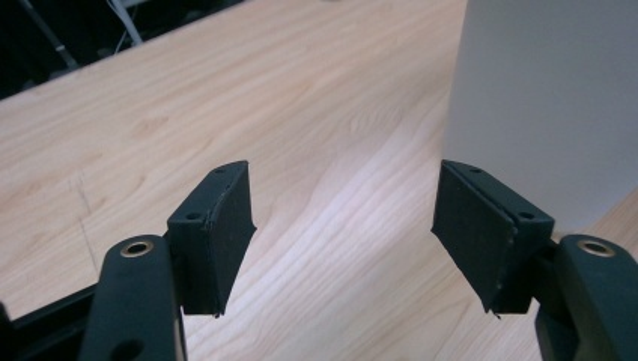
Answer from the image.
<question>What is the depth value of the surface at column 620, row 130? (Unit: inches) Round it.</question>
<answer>6</answer>
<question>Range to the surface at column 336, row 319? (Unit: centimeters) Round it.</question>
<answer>18</answer>
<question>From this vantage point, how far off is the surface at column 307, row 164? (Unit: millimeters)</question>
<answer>259</answer>
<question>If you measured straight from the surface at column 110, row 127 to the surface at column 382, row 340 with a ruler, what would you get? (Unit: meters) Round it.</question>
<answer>0.31</answer>
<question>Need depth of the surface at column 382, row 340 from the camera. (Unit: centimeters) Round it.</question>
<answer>17</answer>
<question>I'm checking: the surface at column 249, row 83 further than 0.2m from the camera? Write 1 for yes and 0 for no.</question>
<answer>1</answer>
